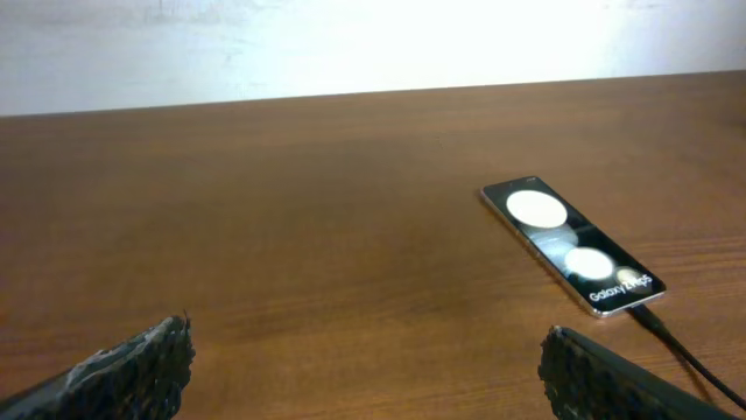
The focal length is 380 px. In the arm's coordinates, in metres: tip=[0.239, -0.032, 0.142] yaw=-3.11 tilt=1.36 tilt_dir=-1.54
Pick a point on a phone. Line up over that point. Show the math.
Phone: pixel (607, 280)
Where the gripper would land: below the picture
Offset right in the picture ≈ 0.185 m
Offset up in the picture ≈ 0.147 m
Picture right, in the arm's axes = (cos(yaw), sin(yaw)) = (cos(-3.11), sin(-3.11)) = (-1.000, -0.032)
Picture up, in the arm's axes = (-sin(yaw), cos(yaw)) = (0.032, -1.000)
Move = offset right × picture right + offset up × picture up = 0.185 × (-1.000, -0.032) + 0.147 × (0.032, -1.000) = (-0.180, -0.153) m
Goal = tip + move = (0.239, -0.032) + (-0.180, -0.153) = (0.059, -0.185) m
Length of the move = √((-0.180)² + (-0.153)²) = 0.236 m
Lined up to begin with (within 0.02 m)? 0.236 ≥ 0.02, so no
